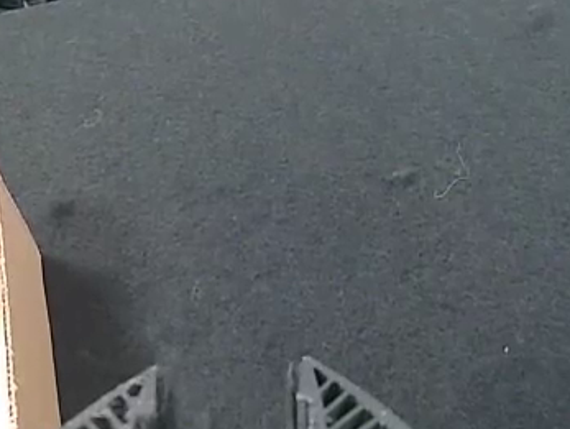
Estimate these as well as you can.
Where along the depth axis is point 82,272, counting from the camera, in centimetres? I'd say 26.3 cm.
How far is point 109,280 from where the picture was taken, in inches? Estimated at 10.2 in.
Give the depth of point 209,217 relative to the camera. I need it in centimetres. 27.3 cm, roughly.
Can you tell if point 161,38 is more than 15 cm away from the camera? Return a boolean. true
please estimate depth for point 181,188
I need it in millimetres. Estimated at 284 mm.
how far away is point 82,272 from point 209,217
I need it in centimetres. Somewhere around 5.0 cm.
